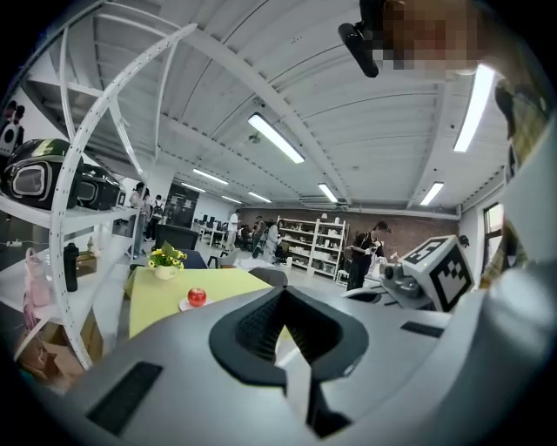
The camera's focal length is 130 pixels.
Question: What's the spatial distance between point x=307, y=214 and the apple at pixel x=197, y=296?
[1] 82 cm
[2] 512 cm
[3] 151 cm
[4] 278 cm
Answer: [2]

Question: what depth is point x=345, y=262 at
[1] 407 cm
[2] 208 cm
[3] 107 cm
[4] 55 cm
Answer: [1]

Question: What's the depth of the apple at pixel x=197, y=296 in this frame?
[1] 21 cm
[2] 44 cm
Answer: [2]

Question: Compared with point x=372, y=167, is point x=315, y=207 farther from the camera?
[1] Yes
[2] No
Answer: [1]

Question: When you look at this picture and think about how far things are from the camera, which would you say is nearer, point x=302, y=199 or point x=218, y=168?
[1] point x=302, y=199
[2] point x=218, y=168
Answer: [2]

